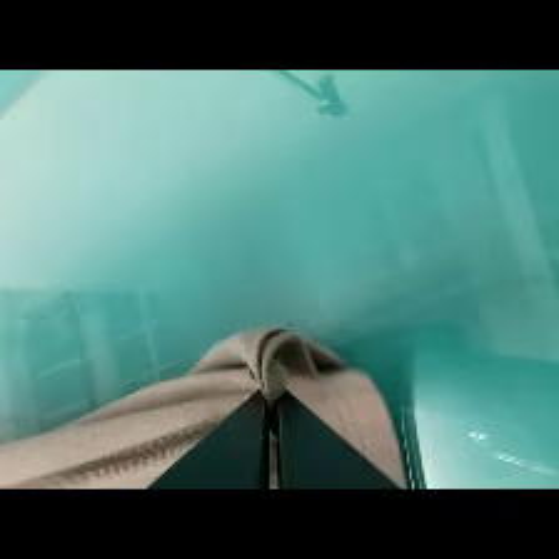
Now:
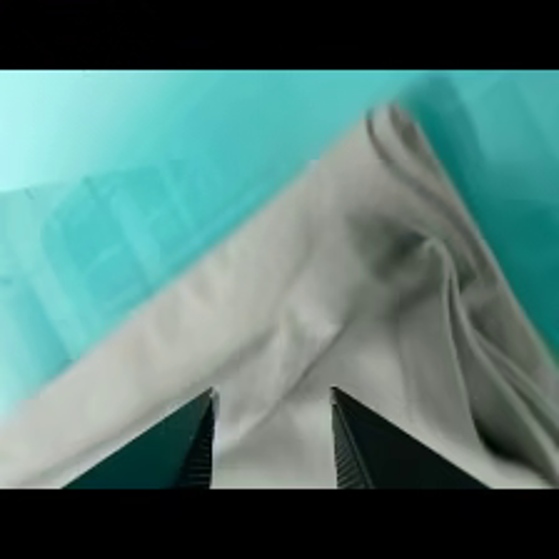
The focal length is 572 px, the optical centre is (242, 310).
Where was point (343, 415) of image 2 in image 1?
on the gripper
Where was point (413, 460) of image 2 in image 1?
on the gripper
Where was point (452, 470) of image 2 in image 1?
on the gripper
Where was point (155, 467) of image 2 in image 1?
on the gripper
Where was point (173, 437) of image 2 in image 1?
on the gripper
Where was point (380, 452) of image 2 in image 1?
on the gripper
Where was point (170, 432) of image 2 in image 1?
on the gripper
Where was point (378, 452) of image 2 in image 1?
on the gripper
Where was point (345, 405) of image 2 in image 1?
on the gripper
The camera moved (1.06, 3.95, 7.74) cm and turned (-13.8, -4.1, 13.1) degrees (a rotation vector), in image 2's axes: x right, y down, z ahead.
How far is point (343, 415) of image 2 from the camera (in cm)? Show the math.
Same point in image 1: it moves with the camera, so can't triangulate
Estimated depth ~ 14.5 cm
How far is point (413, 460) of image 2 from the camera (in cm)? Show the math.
Same point in image 1: it moves with the camera, so can't triangulate
Estimated depth ~ 11.6 cm
